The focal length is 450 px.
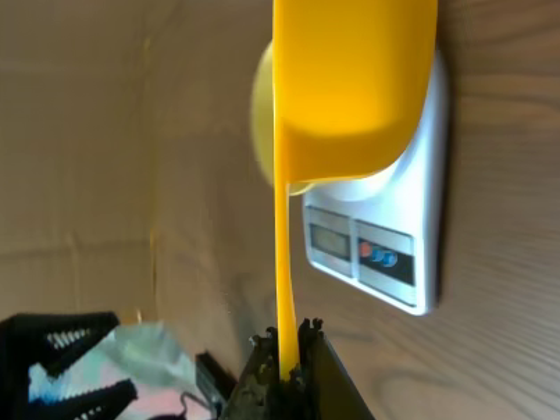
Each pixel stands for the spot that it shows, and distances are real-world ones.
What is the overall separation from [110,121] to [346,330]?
788mm

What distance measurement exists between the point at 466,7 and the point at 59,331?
0.381 m

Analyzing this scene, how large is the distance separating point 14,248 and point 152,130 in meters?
0.388

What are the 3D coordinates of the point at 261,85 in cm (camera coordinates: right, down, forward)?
(-1.5, -10.2, 37.0)

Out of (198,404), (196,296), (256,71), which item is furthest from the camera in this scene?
(196,296)

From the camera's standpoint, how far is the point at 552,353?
0.254m

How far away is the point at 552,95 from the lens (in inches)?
9.61

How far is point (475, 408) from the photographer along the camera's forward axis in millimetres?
303

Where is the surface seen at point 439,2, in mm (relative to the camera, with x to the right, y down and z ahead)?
(109, -141, 305)

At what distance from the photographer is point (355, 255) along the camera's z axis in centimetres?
37.9

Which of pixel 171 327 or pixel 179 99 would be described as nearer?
pixel 179 99

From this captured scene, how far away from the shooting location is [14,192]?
3.071 feet

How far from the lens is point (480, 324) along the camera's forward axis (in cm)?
29.5

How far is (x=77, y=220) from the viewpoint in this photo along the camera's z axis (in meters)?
1.006

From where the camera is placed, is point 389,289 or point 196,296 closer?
point 389,289

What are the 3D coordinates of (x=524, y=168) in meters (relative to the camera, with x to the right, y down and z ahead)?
(0.143, -0.024, 0.261)

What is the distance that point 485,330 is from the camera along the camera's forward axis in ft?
0.958

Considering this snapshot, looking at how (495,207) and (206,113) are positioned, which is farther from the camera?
(206,113)

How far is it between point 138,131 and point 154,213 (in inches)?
7.59

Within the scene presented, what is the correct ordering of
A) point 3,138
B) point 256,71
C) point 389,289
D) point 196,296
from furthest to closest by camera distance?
point 3,138 → point 196,296 → point 256,71 → point 389,289

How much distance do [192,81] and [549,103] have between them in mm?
618

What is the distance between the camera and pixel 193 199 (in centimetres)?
80.0

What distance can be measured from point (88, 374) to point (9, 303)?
0.255 m
